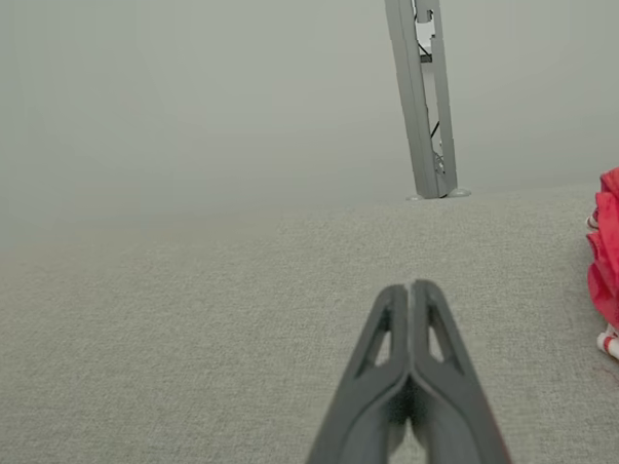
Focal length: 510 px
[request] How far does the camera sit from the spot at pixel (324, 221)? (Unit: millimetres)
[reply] ~485 millimetres
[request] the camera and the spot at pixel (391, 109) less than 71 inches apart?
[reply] yes
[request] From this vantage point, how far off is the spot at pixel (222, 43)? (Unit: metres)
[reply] ~0.767 metres
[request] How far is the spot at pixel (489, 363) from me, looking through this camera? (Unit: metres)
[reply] ~0.263 metres
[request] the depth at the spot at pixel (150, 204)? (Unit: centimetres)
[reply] ~93.3 centimetres
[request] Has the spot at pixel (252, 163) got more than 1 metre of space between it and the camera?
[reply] no
